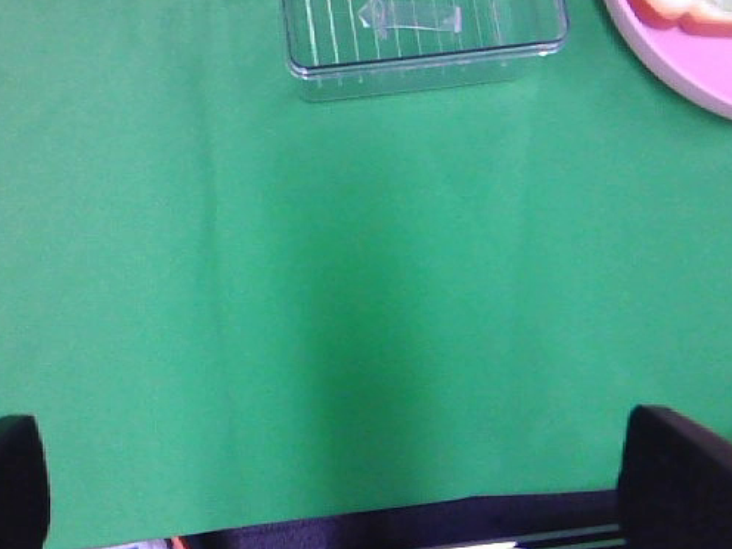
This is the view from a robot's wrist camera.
Input: What distance is pixel (712, 464) from the camera at?
Output: Pixel (712, 464) sits 99 mm from the camera.
Input: Given pixel (655, 87) and pixel (19, 424), return the one closer to the camera.
Output: Of pixel (655, 87) and pixel (19, 424), the one in front from the camera's view is pixel (19, 424).
Input: In this picture, how far from the camera is pixel (633, 136)?
Output: Pixel (633, 136) is at a depth of 394 mm.
Input: Pixel (356, 385) — depth?
Output: Pixel (356, 385) appears at a camera distance of 361 mm.
Input: At what distance from the camera does pixel (594, 148) appear?
Output: The depth of pixel (594, 148) is 391 mm.
Input: What is the direct line distance between pixel (633, 136) and pixel (594, 148)?
Output: Taking depth into account, pixel (633, 136) and pixel (594, 148) are 23 mm apart.
Input: Is pixel (506, 439) more than 160 mm from where the picture was taken? (Y/N)
Output: Y
